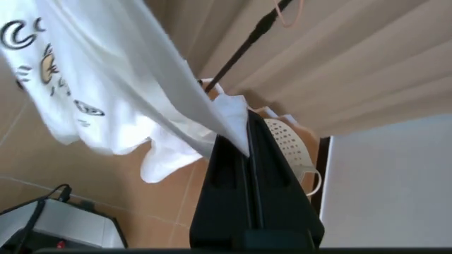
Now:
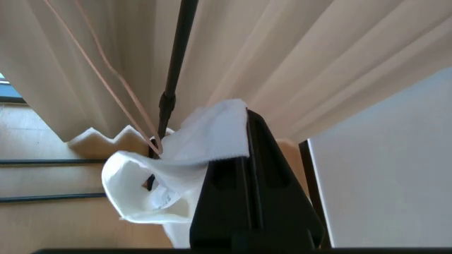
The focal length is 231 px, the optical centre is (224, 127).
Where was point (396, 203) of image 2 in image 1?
[394, 210]
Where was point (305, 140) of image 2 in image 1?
[328, 137]
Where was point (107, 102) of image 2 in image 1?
[186, 28]
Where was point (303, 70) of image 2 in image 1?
[365, 57]
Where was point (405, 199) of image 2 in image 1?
[404, 208]
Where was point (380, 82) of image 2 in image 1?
[426, 98]
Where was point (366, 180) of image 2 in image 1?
[374, 185]
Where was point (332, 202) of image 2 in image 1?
[332, 197]
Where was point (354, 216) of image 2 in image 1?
[349, 213]
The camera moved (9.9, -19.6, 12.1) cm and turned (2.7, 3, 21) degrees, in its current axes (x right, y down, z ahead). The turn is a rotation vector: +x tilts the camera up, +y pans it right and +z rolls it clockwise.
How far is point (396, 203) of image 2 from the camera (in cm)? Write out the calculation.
In image 1: (394, 210)
Lens distortion: small
Without the rotation = (394, 210) rotated by (-2.7, -3, -21) degrees = (398, 156)
Disparity in y = 156 - 203 = -47 px
Pixels from centre = 156 - 127 = 29 px
Depth = (focal length · move down - pixels from centre · move ahead) / disparity = (231 · (-19.6) - 29 · 12.1) / (-47) = (-4527.6 - 350.9) / (-47) = -4878.5 / (-47) = 103.8 cm
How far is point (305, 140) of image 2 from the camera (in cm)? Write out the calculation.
In image 1: (328, 137)
Lens distortion: small
Without the rotation = (328, 137) rotated by (-2.7, -3, -21) degrees = (313, 112)
Disparity in y = 112 - 140 = -28 px
Pixels from centre = 112 - 127 = -15 px
Depth = (focal length · move down - pixels from centre · move ahead) / disparity = (231 · (-19.6) - (-15) · 12.1) / (-28) = (-4527.6 - (-181.5)) / (-28) = -4346.1 / (-28) = 155.2 cm
